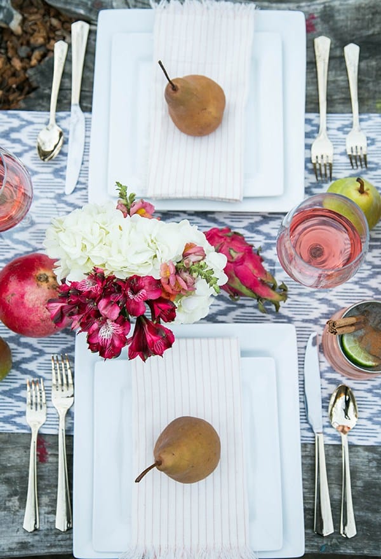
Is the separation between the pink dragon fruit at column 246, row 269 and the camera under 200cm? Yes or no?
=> yes
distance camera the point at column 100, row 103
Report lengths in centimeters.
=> about 95.0cm
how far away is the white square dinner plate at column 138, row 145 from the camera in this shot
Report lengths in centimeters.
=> about 94.0cm
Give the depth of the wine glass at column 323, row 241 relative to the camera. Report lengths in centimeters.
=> about 89.1cm
